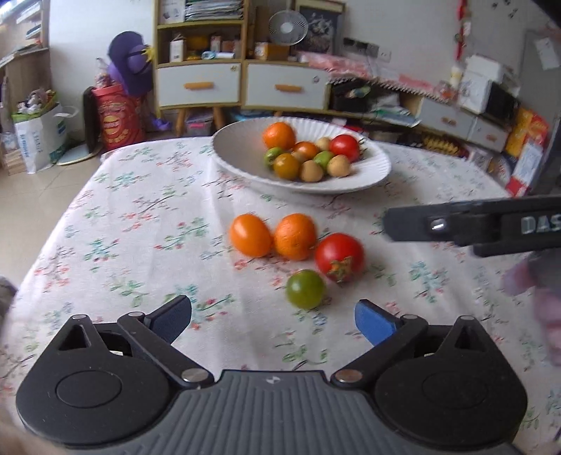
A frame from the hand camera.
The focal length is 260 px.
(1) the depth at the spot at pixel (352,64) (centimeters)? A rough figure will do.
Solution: 98 cm.
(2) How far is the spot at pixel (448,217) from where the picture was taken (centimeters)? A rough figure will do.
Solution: 10 cm.
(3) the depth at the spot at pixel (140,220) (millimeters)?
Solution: 232 mm.
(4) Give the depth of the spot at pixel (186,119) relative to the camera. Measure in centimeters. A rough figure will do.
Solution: 108 cm.
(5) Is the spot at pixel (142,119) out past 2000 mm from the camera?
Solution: No.
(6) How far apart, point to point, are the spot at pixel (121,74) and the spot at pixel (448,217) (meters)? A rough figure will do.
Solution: 1.26 m.
